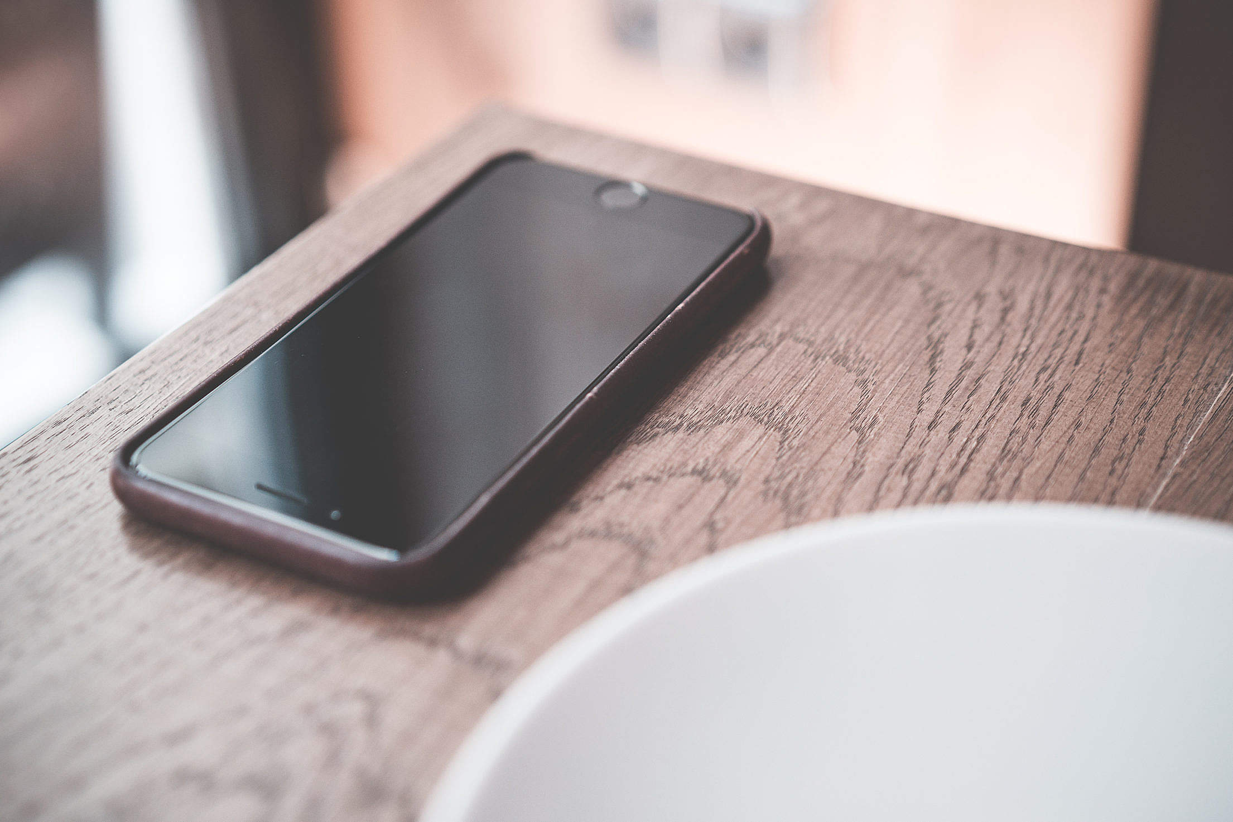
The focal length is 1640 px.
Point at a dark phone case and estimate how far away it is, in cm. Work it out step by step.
Location: (491, 507)
Endpoints: (155, 521), (767, 250)
Apparent size = sqrt((767 - 155)^2 + (521 - 250)^2) = 669 px
True size ≈ 13.8 cm
Depth = focal length * true size / apparent size = 1640 * 13.8 / 669 = 33.8 cm
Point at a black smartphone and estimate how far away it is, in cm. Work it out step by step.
Location: (443, 381)
Endpoints: (181, 529), (754, 213)
Apparent size = sqrt((754 - 181)^2 + (529 - 213)^2) = 654 px
True size ≈ 14.7 cm
Depth = focal length * true size / apparent size = 1640 * 14.7 / 654 = 36.9 cm
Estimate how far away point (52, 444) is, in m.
0.365
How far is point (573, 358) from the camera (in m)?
0.375
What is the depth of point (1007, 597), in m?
0.333
